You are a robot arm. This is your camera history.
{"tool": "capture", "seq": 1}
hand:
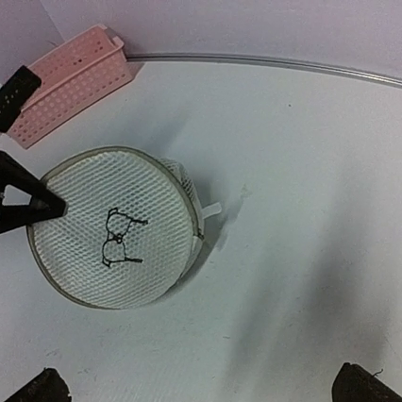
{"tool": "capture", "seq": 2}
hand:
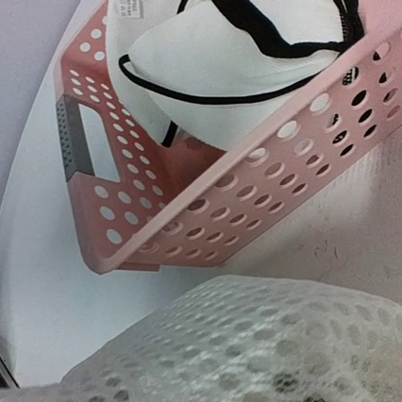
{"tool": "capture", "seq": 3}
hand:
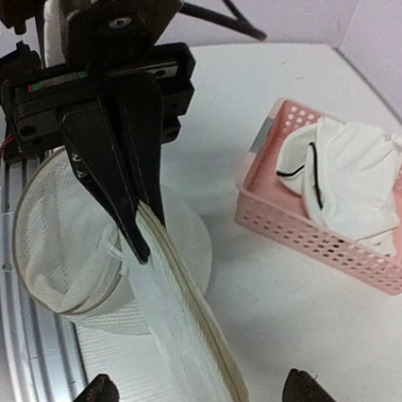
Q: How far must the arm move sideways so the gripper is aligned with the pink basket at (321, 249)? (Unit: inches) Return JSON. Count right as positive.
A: {"right_in": 6.1}
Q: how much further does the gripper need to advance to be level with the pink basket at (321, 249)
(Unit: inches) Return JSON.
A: {"estimate_in": 11.1}
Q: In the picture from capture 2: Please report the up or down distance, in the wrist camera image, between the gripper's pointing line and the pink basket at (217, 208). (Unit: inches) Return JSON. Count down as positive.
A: {"down_in": -1.4}
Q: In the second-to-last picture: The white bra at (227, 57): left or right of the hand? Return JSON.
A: {"estimate": "right"}
